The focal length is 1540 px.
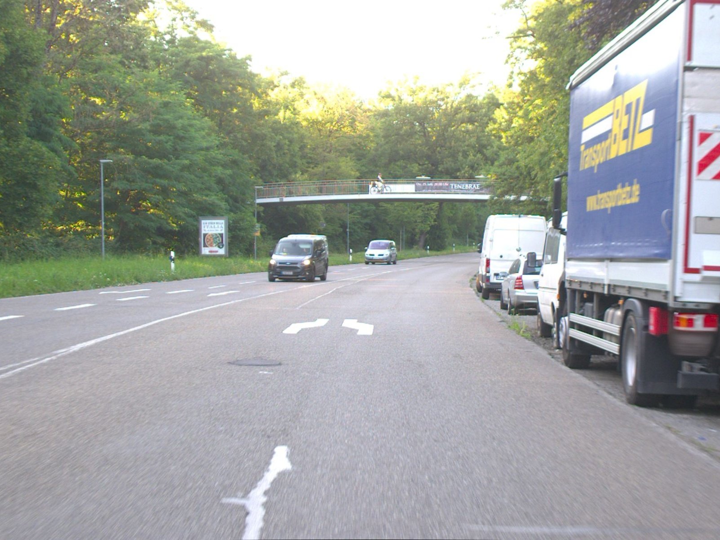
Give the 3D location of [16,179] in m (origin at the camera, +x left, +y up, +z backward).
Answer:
(13.41, 3.51, -60.25)

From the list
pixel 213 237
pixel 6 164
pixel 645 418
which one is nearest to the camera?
pixel 645 418

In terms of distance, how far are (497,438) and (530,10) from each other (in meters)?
59.0

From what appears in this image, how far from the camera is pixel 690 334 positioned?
13516 mm

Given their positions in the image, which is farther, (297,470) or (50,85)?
(50,85)

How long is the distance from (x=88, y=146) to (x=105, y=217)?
657 cm

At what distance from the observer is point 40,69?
201 ft

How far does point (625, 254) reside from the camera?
16.7 m

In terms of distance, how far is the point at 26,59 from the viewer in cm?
6063

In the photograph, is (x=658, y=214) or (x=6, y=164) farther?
(x=6, y=164)

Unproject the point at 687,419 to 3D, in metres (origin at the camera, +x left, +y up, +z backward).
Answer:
(-3.01, -1.37, -14.18)

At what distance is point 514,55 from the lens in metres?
78.5

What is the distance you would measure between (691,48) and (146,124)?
66432mm

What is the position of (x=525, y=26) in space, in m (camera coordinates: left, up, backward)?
(-8.50, 12.39, -78.92)

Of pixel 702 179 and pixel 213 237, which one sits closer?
pixel 702 179

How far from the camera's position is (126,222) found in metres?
78.9

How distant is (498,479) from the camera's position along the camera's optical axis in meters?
10.0

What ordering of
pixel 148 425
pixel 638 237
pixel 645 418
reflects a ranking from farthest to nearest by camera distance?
pixel 638 237, pixel 645 418, pixel 148 425

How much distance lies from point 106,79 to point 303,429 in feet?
226

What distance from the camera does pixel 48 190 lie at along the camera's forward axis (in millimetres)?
60737

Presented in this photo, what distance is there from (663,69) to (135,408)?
5.98m

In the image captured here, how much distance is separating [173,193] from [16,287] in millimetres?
38538

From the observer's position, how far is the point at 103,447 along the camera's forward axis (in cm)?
1113
